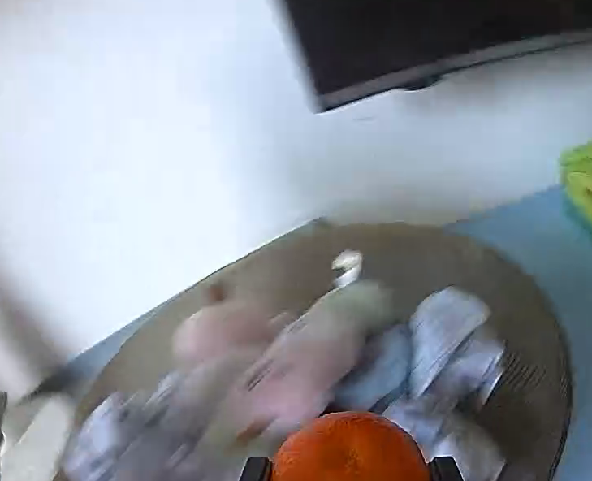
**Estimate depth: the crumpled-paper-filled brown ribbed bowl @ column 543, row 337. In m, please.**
0.172 meters

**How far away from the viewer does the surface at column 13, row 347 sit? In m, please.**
0.428 meters

